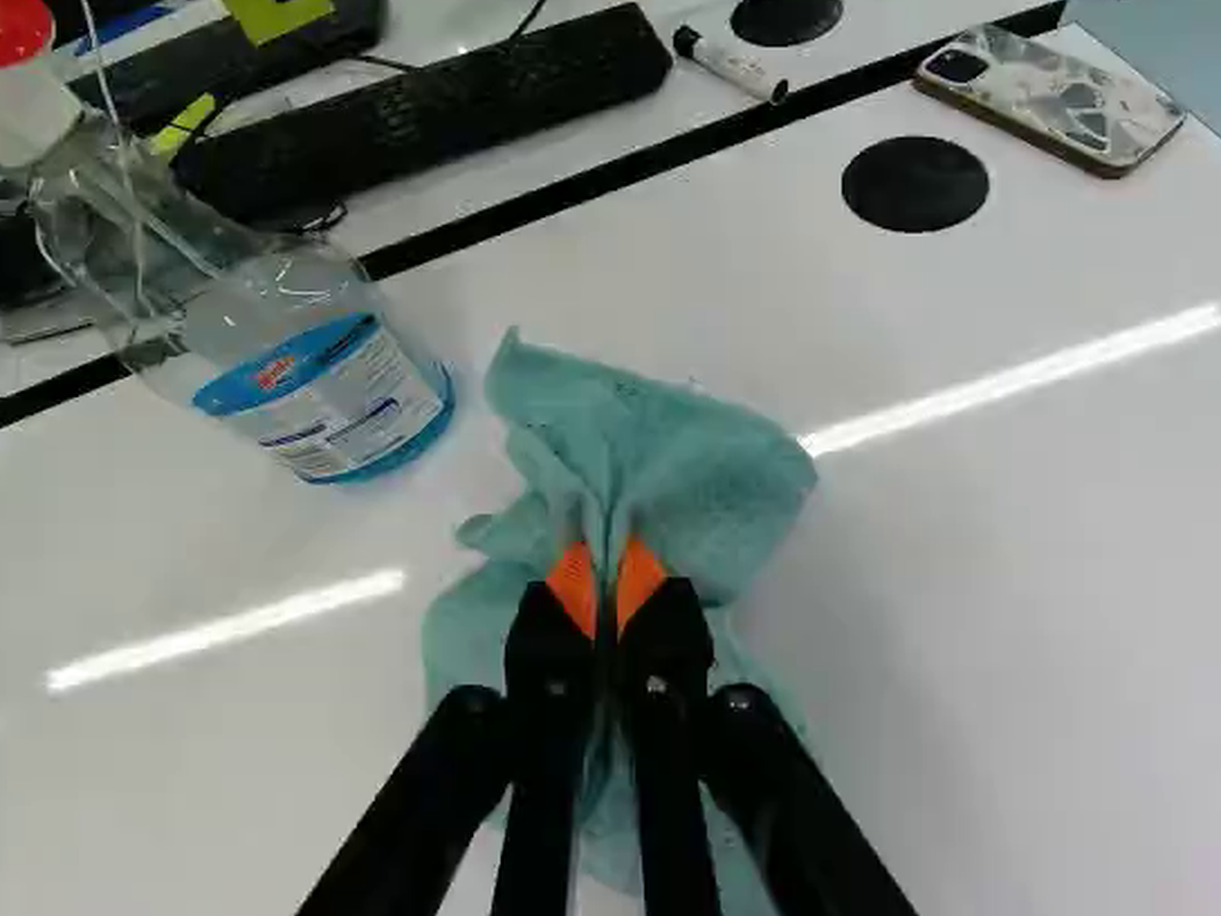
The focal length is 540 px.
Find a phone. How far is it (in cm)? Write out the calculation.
Location: (1062, 97)
Opposite edges: (952, 43), (1164, 145)
Size in the image = √((1164 − 952)² + (145 − 43)²) = 235 px
True size ≈ 16.1 cm
Depth = focal length × true size / size in the image = 540 × 16.1 / 235 = 37.0 cm
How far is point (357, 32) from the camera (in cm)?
54.4
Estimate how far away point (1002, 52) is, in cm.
37.9
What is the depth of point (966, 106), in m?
0.374
